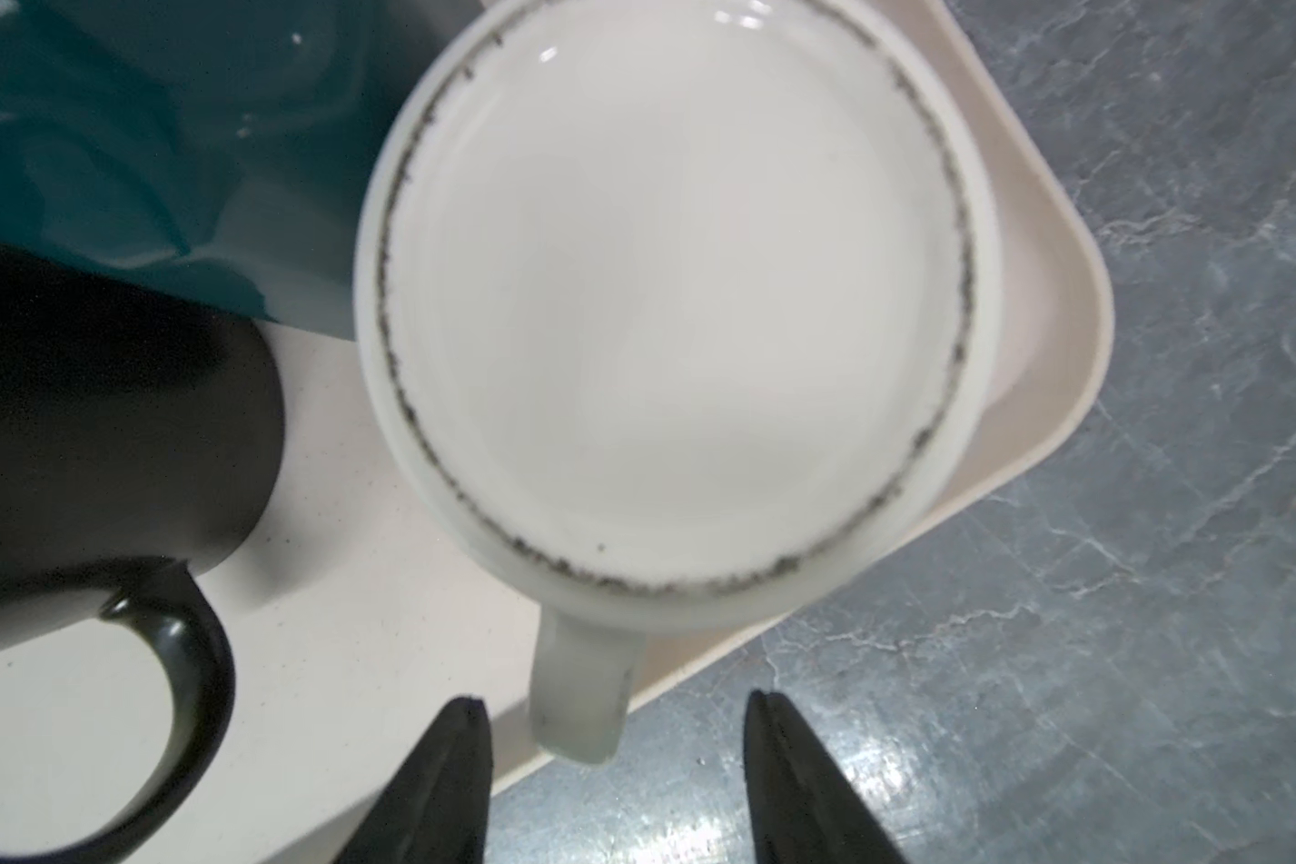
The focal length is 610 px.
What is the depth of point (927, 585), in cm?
14.9
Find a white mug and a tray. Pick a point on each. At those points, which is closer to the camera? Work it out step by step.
White mug: pixel (677, 279), depth ≈ 7.3 cm
Tray: pixel (370, 627), depth ≈ 15.9 cm
Compare the depths: 7.3 < 15.9
Closer to the camera: white mug
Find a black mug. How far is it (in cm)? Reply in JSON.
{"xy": [24, 422], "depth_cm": 9.7}
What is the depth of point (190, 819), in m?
0.163
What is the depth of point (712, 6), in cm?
7.3
